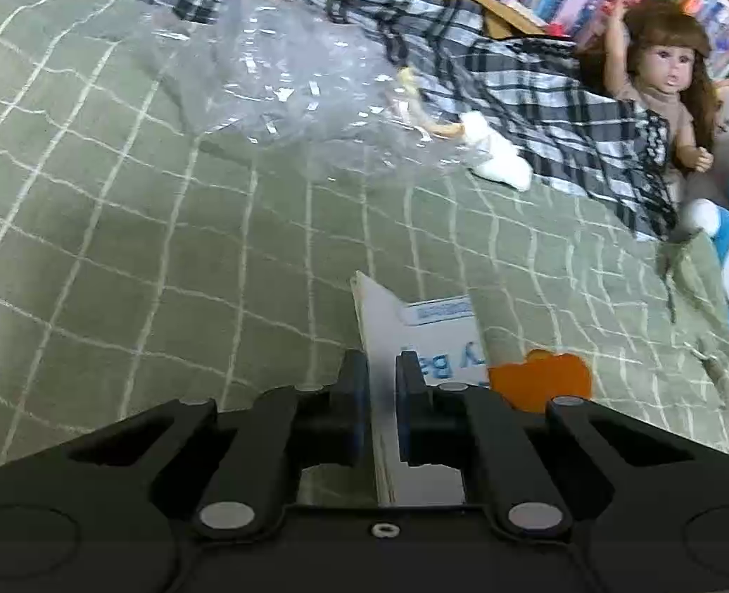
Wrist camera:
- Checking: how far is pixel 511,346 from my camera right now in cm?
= 25.4
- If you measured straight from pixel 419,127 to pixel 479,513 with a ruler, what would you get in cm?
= 22.0
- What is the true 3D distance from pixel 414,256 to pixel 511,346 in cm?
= 6.7
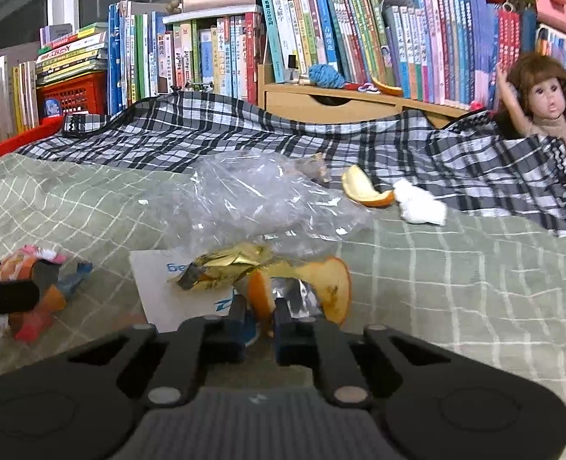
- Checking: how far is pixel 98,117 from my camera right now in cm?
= 58.5
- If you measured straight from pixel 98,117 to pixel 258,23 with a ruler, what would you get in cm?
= 39.6
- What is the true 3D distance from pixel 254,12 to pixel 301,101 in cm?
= 19.3
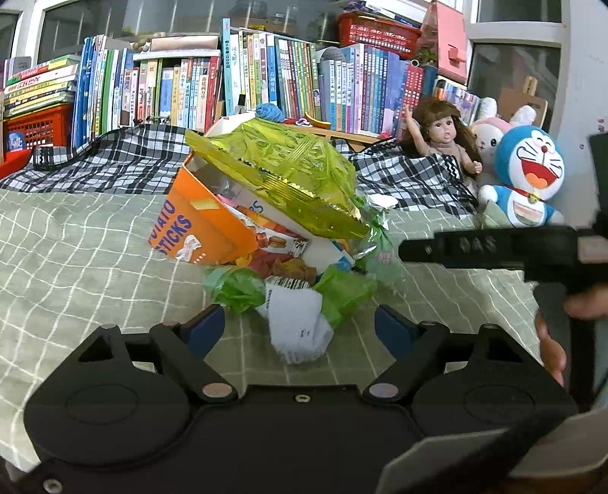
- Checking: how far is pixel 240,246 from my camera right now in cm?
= 22.5
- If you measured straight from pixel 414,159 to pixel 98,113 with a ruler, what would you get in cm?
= 73.0
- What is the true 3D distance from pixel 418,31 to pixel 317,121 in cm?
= 39.2
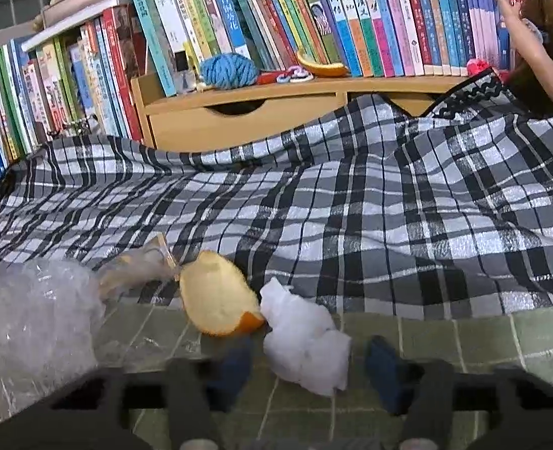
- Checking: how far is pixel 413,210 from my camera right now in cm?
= 27.9
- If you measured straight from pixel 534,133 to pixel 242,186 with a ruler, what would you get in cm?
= 28.2
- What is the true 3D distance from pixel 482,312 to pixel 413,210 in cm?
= 12.2
